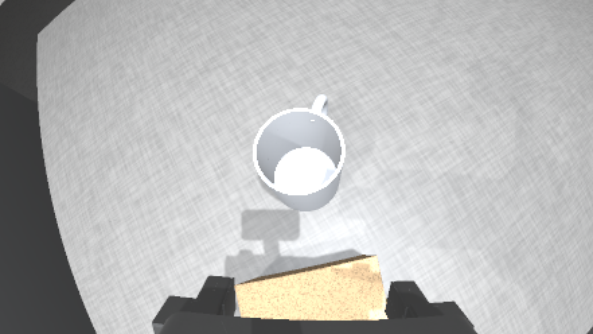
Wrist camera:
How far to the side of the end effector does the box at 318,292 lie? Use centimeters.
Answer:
right by 1.0 cm
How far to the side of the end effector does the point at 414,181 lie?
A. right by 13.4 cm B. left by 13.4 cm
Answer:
A
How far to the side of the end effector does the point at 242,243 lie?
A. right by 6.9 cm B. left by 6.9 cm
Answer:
B
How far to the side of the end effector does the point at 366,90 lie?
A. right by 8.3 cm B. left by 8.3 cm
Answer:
A
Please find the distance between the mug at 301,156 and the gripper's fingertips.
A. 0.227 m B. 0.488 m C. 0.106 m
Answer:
A
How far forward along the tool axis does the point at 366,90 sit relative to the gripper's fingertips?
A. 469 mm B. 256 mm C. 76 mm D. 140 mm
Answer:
B
